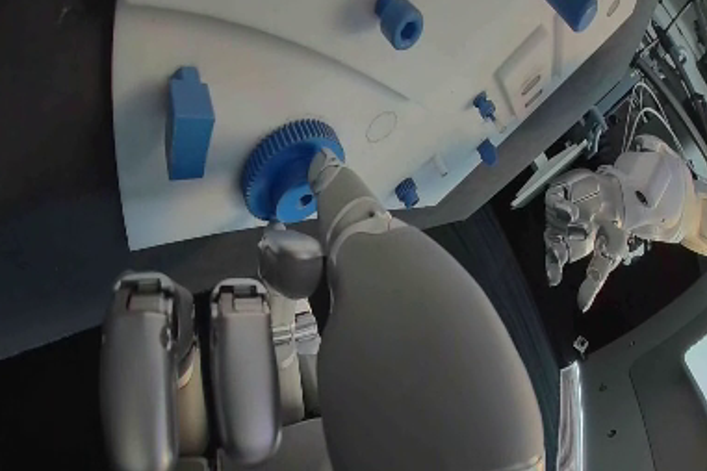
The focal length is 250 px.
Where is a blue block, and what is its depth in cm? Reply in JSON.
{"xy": [188, 125], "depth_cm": 5.7}
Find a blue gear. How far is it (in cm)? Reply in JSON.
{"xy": [284, 171], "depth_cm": 11.6}
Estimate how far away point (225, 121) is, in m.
0.09
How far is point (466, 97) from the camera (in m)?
0.16
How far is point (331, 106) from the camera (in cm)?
11.4
